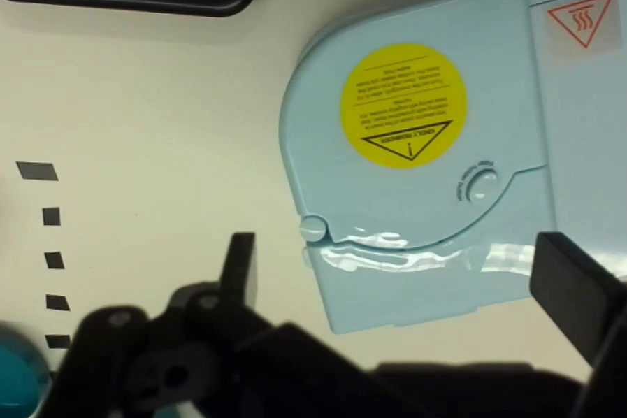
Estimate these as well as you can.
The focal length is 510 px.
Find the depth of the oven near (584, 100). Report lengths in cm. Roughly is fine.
26 centimetres.
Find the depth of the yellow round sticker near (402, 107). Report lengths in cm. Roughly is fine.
26 centimetres.
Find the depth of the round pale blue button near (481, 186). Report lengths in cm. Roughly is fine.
27 centimetres.
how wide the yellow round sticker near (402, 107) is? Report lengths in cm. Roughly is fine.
6 centimetres.
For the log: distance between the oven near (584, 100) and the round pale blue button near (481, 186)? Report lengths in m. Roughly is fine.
0.07 metres.
